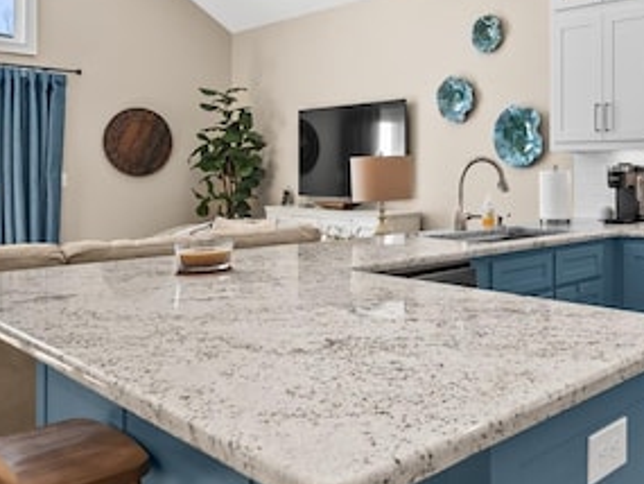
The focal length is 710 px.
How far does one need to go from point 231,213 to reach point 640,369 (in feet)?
20.1

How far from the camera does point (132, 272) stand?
2.34 m

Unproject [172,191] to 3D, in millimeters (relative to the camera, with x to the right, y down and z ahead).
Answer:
(-1416, -519, 7363)

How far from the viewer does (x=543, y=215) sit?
13.4 feet

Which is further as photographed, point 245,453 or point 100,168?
point 100,168

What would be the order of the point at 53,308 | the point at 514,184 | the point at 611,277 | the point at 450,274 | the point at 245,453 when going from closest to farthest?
the point at 245,453
the point at 53,308
the point at 450,274
the point at 611,277
the point at 514,184

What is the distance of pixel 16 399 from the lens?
2.99 metres

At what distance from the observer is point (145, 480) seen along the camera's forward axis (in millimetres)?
1665

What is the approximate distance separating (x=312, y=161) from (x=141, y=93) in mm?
1865

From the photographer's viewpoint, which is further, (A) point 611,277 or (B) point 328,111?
(B) point 328,111

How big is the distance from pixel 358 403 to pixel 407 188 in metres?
2.53

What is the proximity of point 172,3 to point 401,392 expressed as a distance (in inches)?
272

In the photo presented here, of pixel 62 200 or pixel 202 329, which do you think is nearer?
pixel 202 329

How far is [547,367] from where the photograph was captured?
1.07 m

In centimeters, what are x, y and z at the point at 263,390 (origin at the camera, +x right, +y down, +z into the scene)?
(-7, 20, 104)

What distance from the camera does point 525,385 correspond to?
99 centimetres

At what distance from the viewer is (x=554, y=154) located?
4.48 meters

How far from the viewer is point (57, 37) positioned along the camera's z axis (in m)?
6.63

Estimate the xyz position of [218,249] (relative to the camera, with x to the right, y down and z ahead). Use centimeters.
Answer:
(-30, 2, 229)

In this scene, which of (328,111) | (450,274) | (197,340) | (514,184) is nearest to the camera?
(197,340)

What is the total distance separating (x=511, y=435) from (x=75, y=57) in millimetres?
6577

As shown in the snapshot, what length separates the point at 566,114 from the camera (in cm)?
406

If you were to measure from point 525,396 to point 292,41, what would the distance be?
20.4ft
